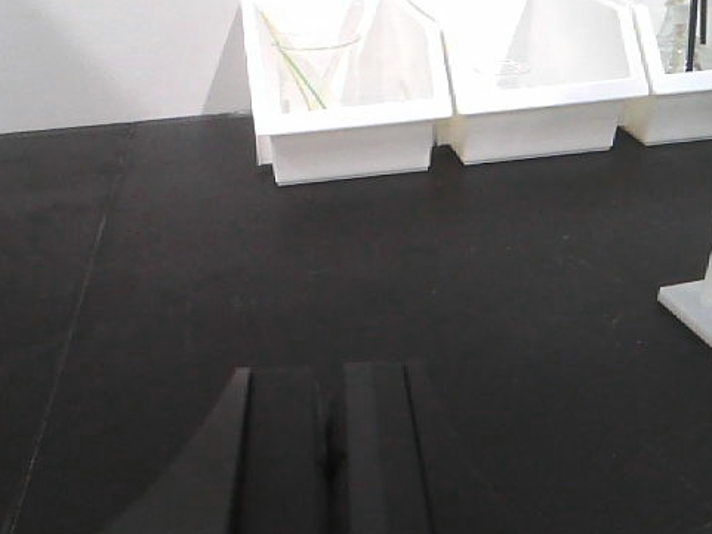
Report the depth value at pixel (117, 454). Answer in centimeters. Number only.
34.7
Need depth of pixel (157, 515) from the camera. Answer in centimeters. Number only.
8.0
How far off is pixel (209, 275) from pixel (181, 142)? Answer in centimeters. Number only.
26.5
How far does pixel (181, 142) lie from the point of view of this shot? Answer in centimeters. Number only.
70.4
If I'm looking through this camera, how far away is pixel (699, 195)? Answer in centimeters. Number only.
55.6
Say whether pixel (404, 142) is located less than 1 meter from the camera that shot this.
Yes
